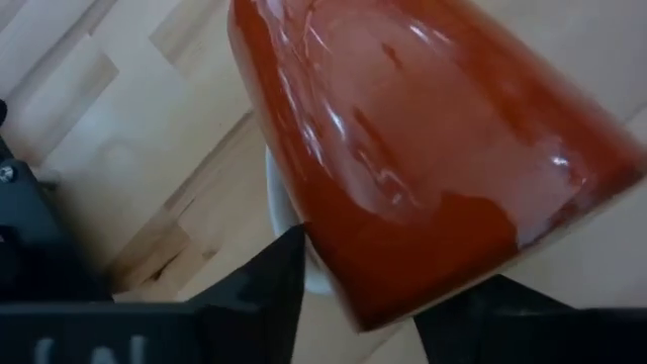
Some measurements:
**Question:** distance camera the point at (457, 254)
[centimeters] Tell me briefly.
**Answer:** Looks like 7.2 centimetres.

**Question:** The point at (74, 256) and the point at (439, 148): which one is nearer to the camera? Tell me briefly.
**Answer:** That would be the point at (439, 148).

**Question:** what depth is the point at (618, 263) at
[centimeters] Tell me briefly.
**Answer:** Roughly 13.9 centimetres.

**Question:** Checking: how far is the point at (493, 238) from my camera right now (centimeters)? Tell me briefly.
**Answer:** 6.9 centimetres, roughly.

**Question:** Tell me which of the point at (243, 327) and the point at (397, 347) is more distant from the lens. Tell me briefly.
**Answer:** The point at (397, 347) is deeper.

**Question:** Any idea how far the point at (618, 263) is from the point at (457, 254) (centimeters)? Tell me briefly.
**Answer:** Approximately 11.9 centimetres.

